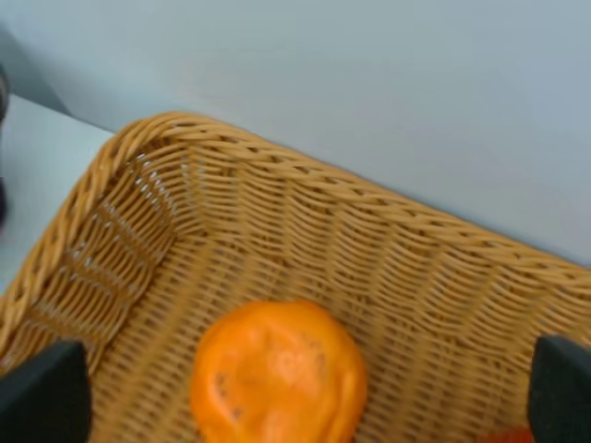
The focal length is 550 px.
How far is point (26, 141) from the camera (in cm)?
32.1
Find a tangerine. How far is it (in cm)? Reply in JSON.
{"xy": [277, 373], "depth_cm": 21.2}
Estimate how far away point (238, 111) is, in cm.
25.9
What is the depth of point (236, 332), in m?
0.222
